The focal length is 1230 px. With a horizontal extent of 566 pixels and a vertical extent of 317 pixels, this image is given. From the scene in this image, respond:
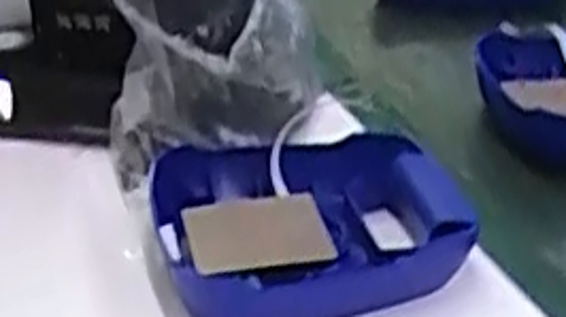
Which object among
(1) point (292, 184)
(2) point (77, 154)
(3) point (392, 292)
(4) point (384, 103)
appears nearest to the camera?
(3) point (392, 292)

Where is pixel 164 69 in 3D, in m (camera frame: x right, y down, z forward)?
(-0.081, -0.061, 0.842)

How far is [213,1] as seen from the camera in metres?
0.906

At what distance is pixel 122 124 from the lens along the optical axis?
0.871 meters

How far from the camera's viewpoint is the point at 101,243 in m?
1.028

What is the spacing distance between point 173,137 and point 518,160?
240mm

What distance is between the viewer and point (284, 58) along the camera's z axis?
816 mm

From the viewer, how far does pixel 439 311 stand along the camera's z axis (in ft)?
2.272

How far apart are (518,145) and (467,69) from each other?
0.468 ft

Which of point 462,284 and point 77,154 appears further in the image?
point 77,154

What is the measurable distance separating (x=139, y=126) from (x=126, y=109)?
0.015 meters

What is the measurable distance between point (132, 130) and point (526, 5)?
0.511 m

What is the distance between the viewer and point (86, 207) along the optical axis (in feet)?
3.162

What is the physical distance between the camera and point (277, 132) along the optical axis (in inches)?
31.54

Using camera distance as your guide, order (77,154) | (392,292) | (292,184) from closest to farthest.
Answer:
(392,292) → (292,184) → (77,154)

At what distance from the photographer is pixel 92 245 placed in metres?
1.035

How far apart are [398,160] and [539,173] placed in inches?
5.50

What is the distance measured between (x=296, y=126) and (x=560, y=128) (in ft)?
0.633

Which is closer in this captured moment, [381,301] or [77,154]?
[381,301]

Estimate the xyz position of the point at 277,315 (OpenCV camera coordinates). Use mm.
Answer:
(-3, 86, 670)

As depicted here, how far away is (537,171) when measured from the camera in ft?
2.796

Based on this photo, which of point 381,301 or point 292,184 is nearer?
point 381,301

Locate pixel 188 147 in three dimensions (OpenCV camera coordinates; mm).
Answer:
(-61, -7, 792)
